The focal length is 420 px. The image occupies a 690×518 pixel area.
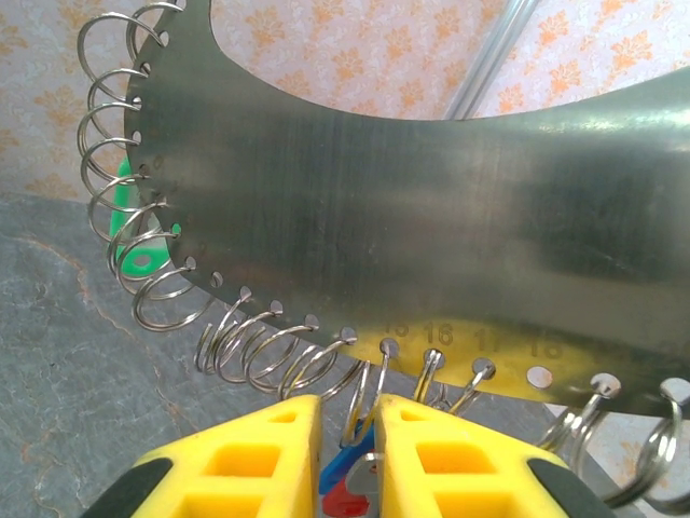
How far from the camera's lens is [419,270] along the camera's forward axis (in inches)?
3.57

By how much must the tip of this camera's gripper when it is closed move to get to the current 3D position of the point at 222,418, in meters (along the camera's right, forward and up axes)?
(-0.114, 0.281, -0.110)

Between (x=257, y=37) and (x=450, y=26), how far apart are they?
335 millimetres

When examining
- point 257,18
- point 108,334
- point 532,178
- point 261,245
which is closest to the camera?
point 532,178

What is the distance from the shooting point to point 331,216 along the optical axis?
9.7 centimetres

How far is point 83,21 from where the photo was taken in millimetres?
491

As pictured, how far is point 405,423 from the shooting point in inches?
2.99

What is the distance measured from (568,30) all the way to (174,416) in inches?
30.53

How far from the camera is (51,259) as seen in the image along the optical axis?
1.452 feet

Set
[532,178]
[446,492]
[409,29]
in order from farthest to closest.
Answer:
[409,29] → [532,178] → [446,492]

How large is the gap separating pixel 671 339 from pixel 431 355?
0.144 feet

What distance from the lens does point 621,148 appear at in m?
0.075

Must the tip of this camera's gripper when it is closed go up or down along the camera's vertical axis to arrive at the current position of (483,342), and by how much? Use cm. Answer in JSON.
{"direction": "up", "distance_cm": 1.7}

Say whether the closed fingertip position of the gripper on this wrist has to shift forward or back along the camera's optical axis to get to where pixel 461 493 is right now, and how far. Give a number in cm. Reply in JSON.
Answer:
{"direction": "back", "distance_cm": 3.5}

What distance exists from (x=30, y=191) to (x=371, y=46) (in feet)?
1.777

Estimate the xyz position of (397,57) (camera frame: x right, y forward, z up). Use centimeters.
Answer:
(8.0, 70.2, 33.1)

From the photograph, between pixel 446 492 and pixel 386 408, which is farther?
pixel 386 408

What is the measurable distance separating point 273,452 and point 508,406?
1.923 feet

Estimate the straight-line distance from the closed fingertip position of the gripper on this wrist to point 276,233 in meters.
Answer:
0.046

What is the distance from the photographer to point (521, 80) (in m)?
0.734

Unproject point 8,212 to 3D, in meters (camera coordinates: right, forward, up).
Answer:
(-0.388, 0.474, 0.049)

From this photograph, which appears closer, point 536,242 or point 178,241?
point 536,242

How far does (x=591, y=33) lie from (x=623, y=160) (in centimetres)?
73.1

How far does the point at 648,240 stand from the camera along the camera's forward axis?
7.5cm

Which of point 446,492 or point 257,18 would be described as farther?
point 257,18

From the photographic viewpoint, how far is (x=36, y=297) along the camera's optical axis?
39.6 cm

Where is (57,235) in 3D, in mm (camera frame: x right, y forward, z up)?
(-333, 477, 23)
